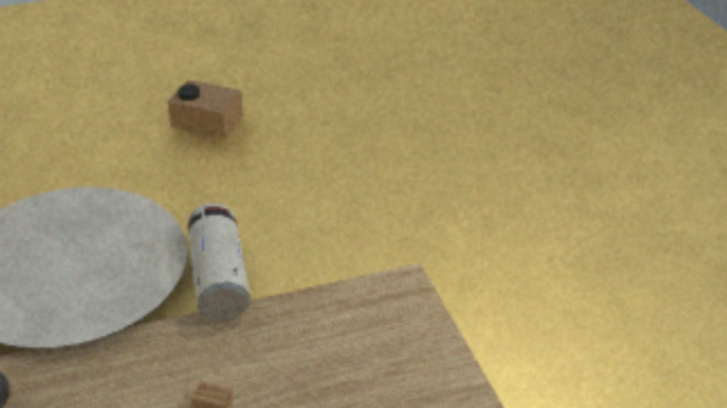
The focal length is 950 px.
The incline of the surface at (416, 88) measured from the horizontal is 0 deg.
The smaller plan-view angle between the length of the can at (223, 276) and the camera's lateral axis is 78 deg.
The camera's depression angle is 38 deg.
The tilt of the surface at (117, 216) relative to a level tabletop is 14 deg.
